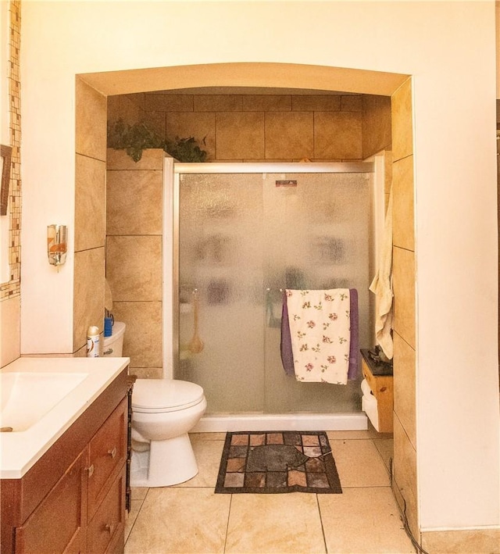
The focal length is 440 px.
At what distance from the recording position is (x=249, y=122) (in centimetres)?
366

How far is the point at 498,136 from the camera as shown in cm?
192

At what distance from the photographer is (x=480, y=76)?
182cm

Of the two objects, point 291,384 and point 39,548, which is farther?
point 291,384

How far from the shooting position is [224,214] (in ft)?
9.56

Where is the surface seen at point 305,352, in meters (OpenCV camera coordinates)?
(0.35, 0.48, 2.86)

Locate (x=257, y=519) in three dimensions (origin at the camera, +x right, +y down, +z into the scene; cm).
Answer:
(3, 111, 204)

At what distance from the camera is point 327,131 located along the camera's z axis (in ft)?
12.0

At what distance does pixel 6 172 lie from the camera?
166 centimetres

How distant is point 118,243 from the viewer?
2902 millimetres

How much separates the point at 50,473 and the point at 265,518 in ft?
4.19

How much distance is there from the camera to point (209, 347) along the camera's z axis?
2973mm

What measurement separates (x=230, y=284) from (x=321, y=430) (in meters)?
1.14

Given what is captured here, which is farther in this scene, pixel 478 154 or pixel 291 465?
pixel 291 465

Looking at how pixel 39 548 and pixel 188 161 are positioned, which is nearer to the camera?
pixel 39 548

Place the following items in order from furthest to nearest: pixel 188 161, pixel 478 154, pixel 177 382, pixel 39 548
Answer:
pixel 188 161
pixel 177 382
pixel 478 154
pixel 39 548

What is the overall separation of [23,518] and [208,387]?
80.6 inches

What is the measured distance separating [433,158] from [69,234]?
5.00 feet

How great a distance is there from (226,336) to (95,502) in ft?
5.35

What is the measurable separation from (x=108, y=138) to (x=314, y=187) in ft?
4.48

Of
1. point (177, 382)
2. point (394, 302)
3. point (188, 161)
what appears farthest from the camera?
point (188, 161)

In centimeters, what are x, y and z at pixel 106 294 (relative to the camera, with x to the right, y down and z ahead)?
(-79, 9, 245)

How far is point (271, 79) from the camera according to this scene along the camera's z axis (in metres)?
2.01
